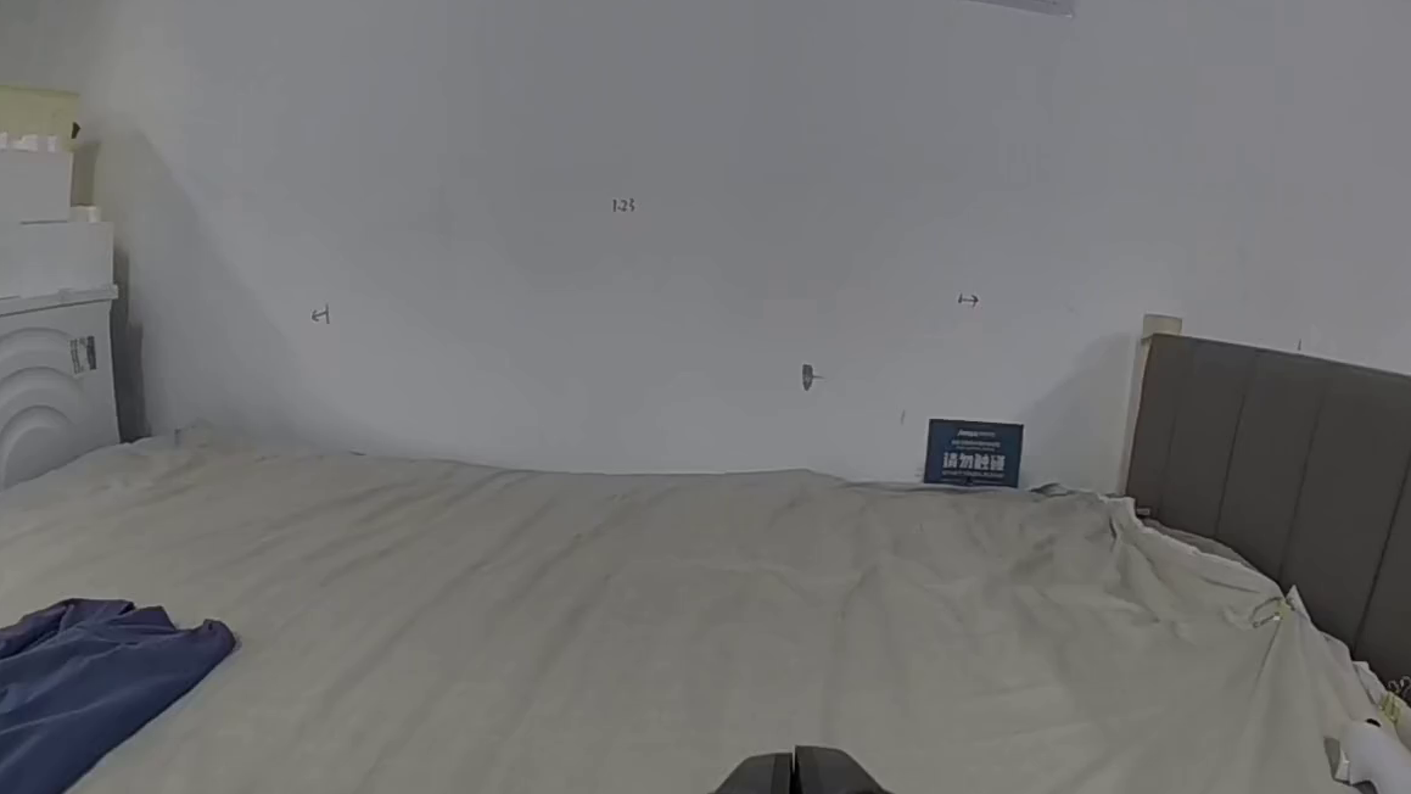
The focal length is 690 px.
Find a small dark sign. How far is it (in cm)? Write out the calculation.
Location: (966, 452)
Edges: (926, 450), (1019, 456)
Size in the image = √((1019 − 926)² + (456 − 450)²) = 93 px
Real size ≈ 17.4 cm
Depth = focal length × real size / size in the image = 690 × 17.4 / 93 = 129.1 cm
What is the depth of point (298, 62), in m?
1.02
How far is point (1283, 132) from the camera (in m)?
1.08
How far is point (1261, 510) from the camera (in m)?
0.72
